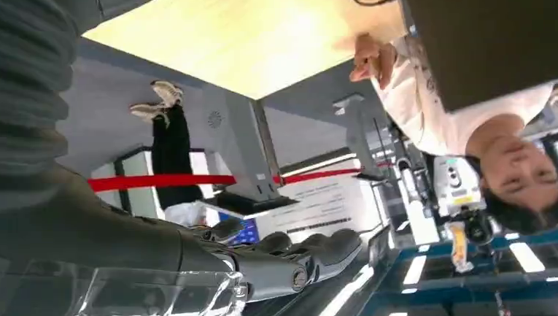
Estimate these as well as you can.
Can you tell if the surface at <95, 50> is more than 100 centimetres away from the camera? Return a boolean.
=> true
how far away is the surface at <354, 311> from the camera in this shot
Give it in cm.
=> 410.2 centimetres
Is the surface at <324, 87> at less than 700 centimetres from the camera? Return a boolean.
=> true
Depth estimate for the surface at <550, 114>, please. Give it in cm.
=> 254.3 centimetres
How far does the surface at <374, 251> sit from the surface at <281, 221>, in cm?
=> 257.4 centimetres
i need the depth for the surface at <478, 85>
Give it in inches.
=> 11.9 inches
